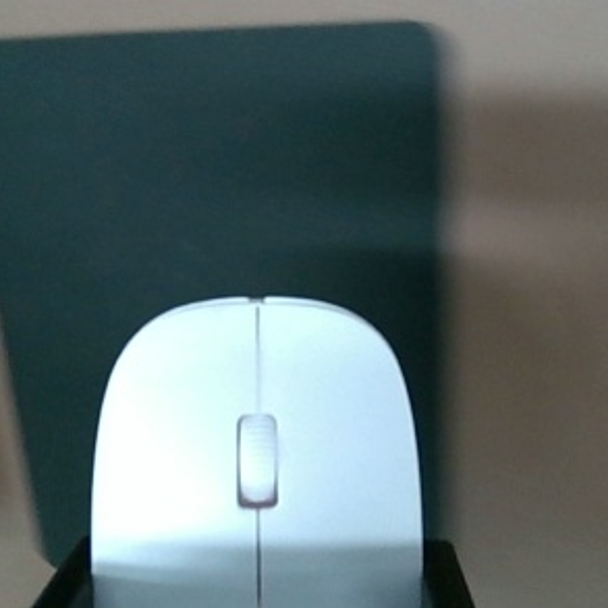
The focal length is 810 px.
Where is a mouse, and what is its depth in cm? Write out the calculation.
Position in the image: (258, 494)
Edges: (92, 530), (422, 530)
Apparent span = 422 − 92 = 330 px
True span ≈ 5.9 cm
Depth = focal length × true span ÷ apparent span = 810 × 5.9 ÷ 330 = 14.5 cm
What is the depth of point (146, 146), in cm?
25.4
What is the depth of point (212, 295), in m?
0.27
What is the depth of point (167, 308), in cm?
27.1
